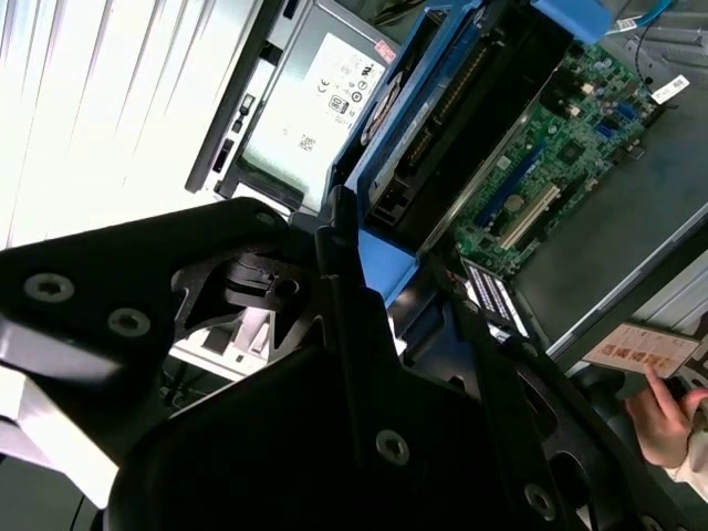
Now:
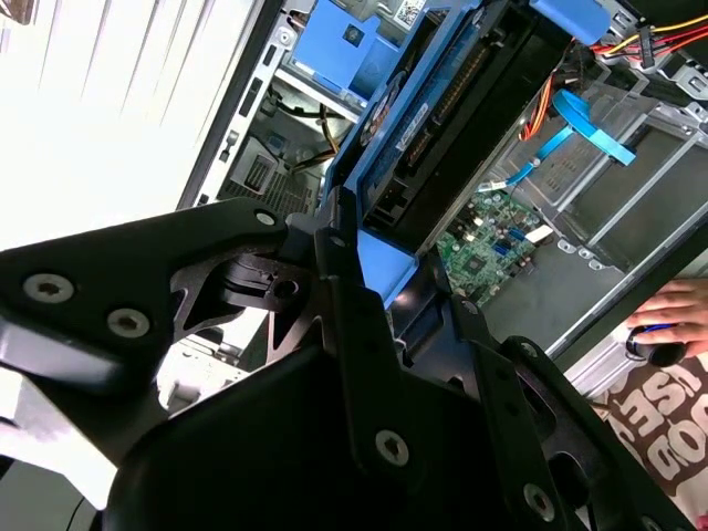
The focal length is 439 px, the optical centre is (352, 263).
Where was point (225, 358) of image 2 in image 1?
hidden
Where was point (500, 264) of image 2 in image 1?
[601, 152]
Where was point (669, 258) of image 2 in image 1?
out of view
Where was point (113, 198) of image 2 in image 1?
[156, 73]
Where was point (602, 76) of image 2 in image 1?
out of view
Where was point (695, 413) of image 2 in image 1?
out of view
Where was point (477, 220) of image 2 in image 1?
[585, 88]
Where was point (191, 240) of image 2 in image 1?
on the gripper
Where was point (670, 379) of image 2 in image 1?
out of view
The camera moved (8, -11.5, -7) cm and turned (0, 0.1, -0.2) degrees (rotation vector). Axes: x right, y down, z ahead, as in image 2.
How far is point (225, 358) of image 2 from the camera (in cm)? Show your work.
Match in image 1: hidden, so can't triangulate
Depth by eye ≈ 40.0 cm
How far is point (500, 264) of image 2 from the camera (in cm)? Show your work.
Match in image 1: (601, 152)
Lens distortion: small
Without the rotation = (601, 152) rotated by (0, -0.1, 0.2) degrees = (600, 153)
Parallax in y = 153 − 264 = -111 px
Pixels from centre = 153 − 263 = -110 px
Depth = (focal length × move down − pixels from centre × move ahead) / parallax = (439 × (-11.5) − (-110) × (-7)) / (-111) = (-5048.5 − 770) / (-111) = -5818.5 / (-111) = 52.4 cm
